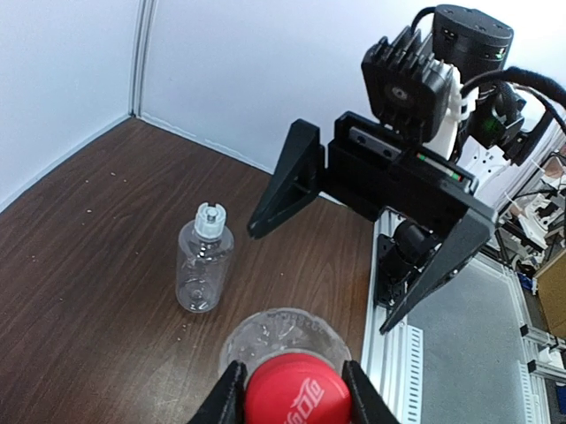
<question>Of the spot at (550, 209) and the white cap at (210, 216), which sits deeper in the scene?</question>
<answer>the spot at (550, 209)</answer>
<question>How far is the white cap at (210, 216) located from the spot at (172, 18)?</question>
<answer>58.4 centimeters</answer>
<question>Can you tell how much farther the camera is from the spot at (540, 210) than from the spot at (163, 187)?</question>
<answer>44.1 centimeters</answer>
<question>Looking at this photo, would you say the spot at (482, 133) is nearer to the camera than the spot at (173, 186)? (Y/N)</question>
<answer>Y</answer>
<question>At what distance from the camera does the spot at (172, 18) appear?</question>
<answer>56.6 centimeters</answer>
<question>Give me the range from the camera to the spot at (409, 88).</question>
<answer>10.4 centimeters</answer>
